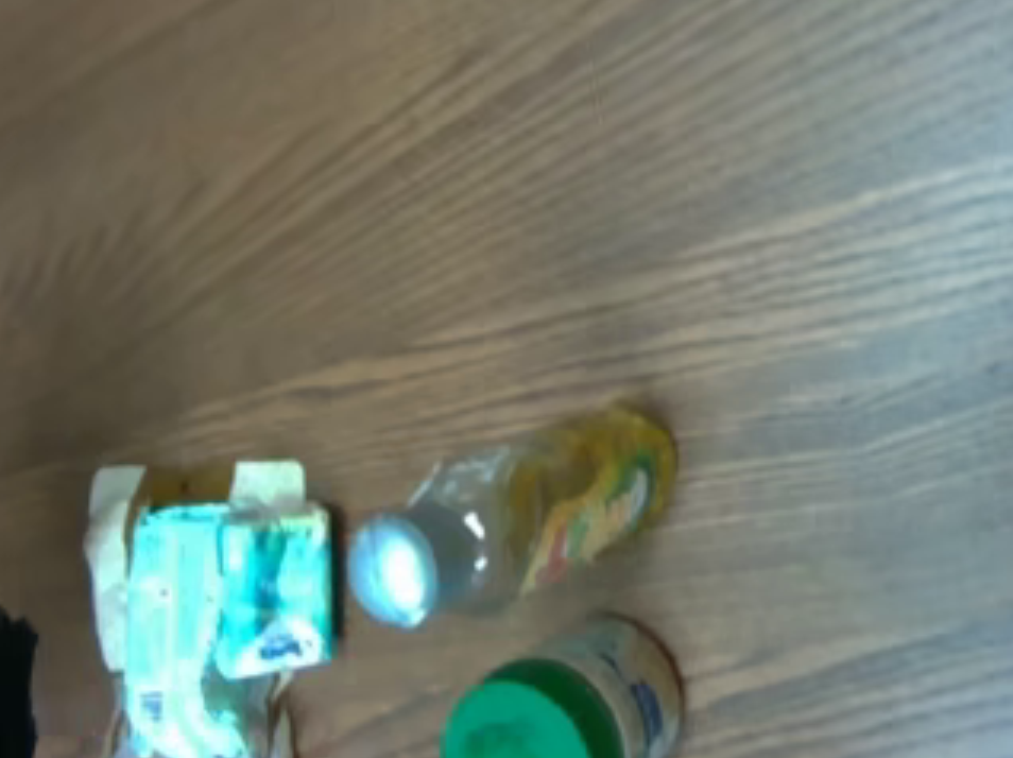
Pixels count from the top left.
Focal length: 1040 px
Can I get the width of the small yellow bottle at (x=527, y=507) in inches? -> 1.9
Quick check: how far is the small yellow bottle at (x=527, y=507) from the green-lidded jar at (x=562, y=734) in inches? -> 3.7
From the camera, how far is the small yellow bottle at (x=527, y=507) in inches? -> 12.9
